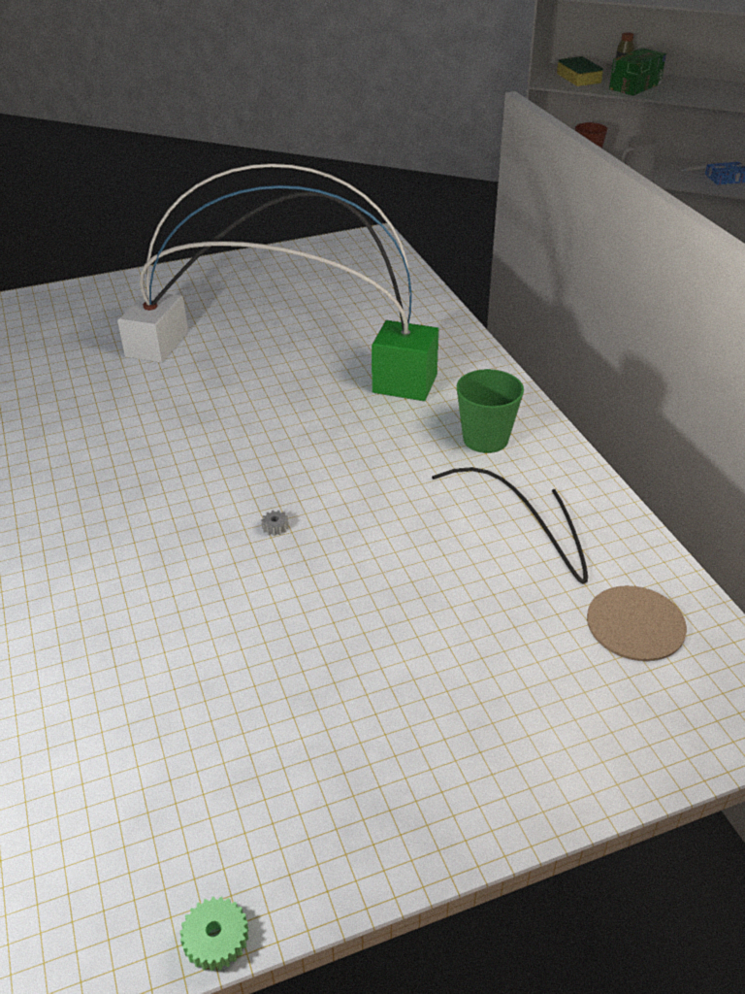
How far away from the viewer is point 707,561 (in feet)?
4.746

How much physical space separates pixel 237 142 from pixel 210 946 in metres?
3.595

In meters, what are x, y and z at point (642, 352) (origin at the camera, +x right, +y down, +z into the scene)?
(0.420, -0.224, 1.475)

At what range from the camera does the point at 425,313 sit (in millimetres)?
1498

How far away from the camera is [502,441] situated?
1218 millimetres

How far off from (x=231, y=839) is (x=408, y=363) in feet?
2.239

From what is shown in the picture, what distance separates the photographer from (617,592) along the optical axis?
1.034 metres

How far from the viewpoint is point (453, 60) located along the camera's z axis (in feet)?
10.916

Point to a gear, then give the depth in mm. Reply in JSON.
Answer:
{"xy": [275, 522], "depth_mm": 1113}

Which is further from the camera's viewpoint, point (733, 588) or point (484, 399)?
point (733, 588)

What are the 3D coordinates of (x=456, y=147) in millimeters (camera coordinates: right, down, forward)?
(311, -1296, 3517)

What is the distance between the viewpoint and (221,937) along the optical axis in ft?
2.449

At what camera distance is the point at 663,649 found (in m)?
0.973

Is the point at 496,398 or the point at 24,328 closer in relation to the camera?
the point at 496,398

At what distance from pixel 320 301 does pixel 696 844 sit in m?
1.068

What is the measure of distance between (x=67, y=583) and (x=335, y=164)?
2.977 meters

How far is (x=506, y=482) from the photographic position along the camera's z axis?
1.175 m

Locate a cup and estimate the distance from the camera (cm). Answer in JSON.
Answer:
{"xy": [488, 420], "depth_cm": 118.2}

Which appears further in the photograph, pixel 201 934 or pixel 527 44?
pixel 527 44
